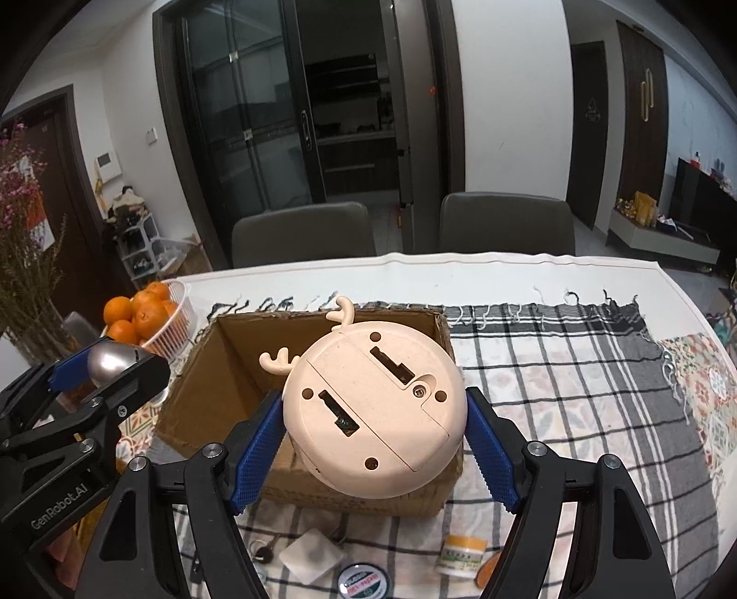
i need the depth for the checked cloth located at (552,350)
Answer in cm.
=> 36
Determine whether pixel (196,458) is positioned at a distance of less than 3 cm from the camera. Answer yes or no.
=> No.
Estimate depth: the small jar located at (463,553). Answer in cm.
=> 17
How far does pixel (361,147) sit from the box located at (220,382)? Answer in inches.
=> 127
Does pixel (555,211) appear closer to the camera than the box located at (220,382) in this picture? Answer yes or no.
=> No.
